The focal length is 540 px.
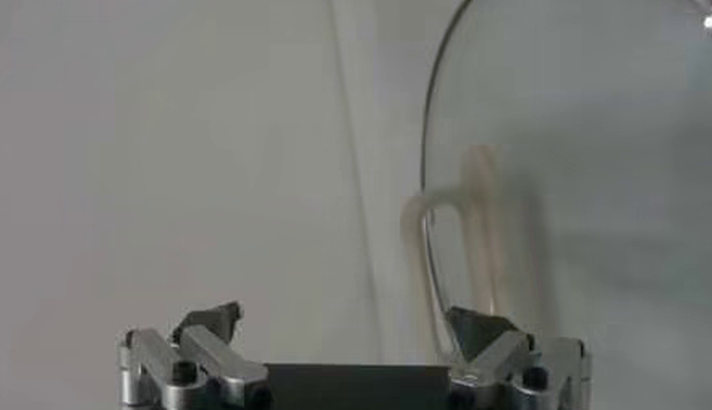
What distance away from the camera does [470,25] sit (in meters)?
0.314

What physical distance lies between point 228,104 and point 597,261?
1.396 ft

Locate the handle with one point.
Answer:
(478, 243)

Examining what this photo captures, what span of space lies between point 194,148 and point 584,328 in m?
0.430

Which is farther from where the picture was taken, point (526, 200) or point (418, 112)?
point (418, 112)

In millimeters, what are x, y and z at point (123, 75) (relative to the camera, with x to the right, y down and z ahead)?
(-245, -136, 543)

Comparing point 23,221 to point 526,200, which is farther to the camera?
point 23,221

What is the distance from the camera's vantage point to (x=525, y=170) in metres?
0.284

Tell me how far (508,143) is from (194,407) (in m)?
0.214

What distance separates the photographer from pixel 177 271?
572 millimetres

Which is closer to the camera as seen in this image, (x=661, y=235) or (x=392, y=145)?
(x=661, y=235)

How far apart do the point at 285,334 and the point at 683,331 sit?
453mm

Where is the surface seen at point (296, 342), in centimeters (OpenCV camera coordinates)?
(-6.8, 15.4, 60.3)

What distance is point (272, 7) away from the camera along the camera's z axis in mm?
564

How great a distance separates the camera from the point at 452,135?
362 millimetres

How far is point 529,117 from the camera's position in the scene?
0.274 meters

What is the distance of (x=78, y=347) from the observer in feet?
1.838

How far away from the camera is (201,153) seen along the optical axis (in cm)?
56.5
